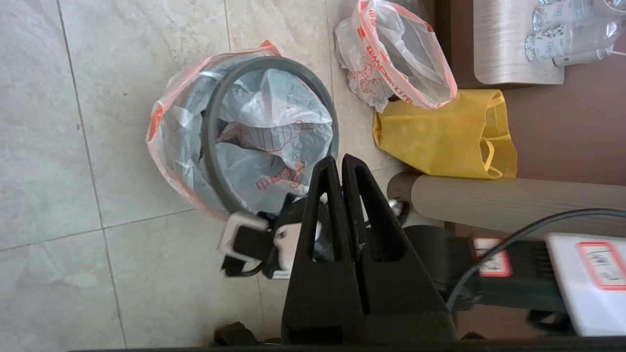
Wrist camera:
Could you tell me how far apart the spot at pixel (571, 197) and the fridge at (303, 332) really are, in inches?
I don't see a fridge.

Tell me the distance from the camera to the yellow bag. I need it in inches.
34.6 inches

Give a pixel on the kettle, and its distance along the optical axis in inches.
No kettle in view, so I can't say.

